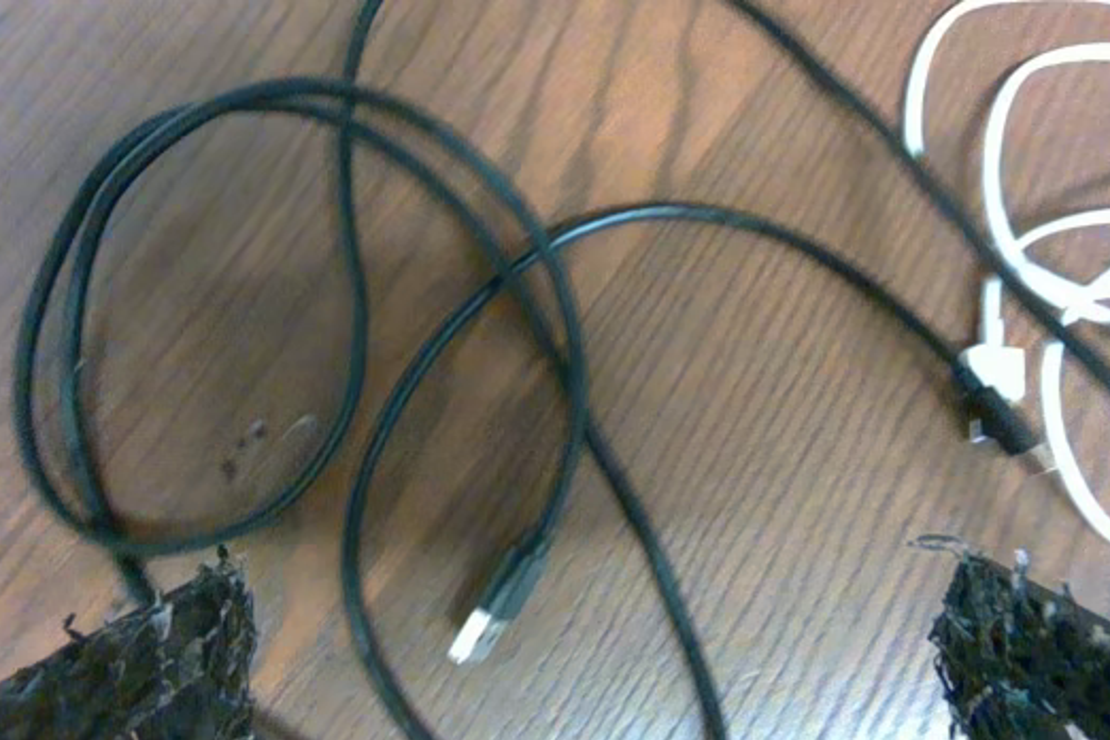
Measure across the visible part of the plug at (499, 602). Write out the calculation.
Real size ≈ 3.2 cm
Endpoints: (462, 662), (536, 545)
Size in the image = √((536 - 462)² + (662 - 545)²) = 138 px
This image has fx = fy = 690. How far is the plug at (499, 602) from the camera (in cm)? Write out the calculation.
Depth = focal length · real size / size in the image = 690 · 3.2 / 138 = 16.0 cm
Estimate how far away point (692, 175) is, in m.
0.201
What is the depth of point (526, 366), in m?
0.188
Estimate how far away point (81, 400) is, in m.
0.184
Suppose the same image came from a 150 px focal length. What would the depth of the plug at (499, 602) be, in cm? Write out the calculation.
Depth = focal length · real size / size in the image = 150 · 3.2 / 138 = 3.5 cm
